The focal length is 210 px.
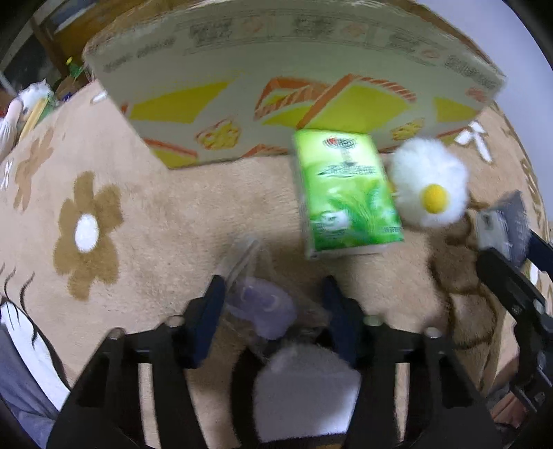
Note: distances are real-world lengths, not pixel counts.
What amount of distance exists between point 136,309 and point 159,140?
112mm

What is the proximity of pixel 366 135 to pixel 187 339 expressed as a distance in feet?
0.495

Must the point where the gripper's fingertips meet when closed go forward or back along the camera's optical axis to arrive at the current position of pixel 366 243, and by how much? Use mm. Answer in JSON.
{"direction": "back", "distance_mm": 35}

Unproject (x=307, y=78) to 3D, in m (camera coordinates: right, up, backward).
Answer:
(0.016, 0.068, -0.080)

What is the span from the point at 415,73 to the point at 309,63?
56 millimetres

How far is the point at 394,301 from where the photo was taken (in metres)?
0.117

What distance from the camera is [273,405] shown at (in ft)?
0.333

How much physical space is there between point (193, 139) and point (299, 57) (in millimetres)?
78

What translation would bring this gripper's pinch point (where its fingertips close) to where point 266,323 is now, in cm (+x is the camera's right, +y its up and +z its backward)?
(-0.4, -2.2, 1.5)

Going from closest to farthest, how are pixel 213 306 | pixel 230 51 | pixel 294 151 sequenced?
pixel 230 51
pixel 213 306
pixel 294 151

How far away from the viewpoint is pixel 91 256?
0.126 m

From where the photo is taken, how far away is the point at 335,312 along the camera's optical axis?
0.093m

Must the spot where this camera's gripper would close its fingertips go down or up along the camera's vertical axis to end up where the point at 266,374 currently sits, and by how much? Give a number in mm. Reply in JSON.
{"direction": "down", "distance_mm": 56}

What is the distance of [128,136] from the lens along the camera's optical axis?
15.3 centimetres

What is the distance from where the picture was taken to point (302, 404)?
10.1 centimetres

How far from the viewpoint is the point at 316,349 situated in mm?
111

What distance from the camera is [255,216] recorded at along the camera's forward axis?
0.134 m

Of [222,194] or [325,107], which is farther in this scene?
[222,194]

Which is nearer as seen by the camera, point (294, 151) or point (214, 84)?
point (214, 84)

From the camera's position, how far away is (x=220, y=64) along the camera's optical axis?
6.8 cm

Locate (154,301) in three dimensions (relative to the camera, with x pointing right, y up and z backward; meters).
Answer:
(-0.078, -0.050, -0.117)

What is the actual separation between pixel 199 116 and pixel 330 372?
167 millimetres

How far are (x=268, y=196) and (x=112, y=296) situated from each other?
0.136 m

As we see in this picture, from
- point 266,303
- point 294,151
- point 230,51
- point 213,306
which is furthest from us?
point 294,151

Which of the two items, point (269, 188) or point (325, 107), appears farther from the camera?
point (269, 188)

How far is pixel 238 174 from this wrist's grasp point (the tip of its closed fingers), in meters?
0.075

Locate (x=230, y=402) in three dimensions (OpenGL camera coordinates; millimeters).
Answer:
(-28, -116, -102)
